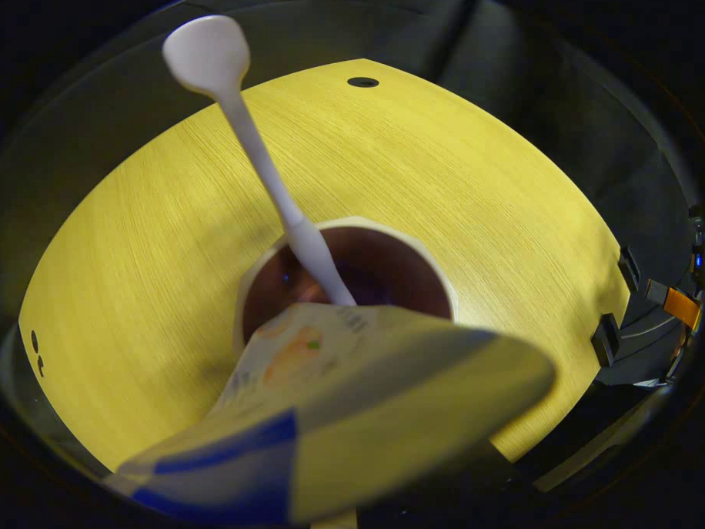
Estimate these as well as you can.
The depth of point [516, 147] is 290 millimeters.
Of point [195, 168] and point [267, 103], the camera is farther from point [267, 103].
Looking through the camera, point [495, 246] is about 227 millimeters away.
